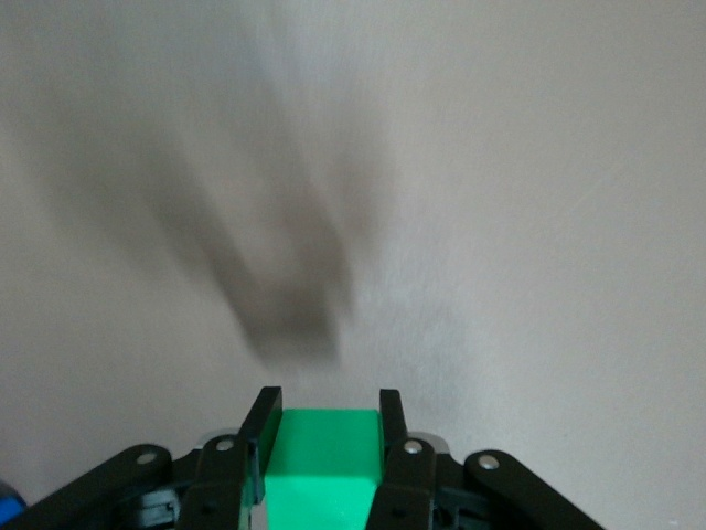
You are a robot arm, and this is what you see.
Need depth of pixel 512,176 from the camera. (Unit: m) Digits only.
0.181
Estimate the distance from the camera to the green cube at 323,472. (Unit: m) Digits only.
0.125
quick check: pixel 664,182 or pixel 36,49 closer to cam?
pixel 36,49
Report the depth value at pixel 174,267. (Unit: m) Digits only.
0.183
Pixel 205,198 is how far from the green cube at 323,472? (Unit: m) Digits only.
0.115
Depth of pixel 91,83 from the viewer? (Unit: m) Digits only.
0.158
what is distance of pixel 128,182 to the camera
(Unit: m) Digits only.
0.171
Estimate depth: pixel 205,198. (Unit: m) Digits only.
0.175
